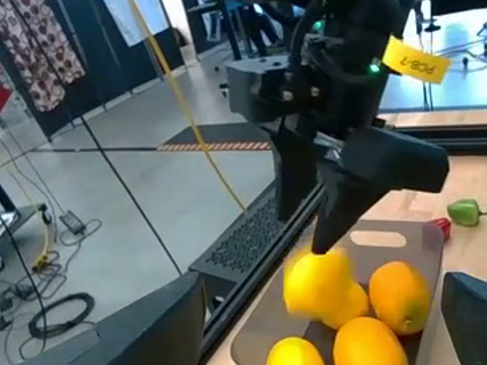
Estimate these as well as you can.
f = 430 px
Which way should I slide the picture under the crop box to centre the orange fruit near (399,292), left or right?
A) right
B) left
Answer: B
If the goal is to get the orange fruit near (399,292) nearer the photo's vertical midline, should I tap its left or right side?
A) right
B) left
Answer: A
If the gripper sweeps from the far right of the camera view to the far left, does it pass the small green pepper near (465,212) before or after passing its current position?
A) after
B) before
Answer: B
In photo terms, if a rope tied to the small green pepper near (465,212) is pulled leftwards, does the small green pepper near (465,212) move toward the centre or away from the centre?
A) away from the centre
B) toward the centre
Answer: B
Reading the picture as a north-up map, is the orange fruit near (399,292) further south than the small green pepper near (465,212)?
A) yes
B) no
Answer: A
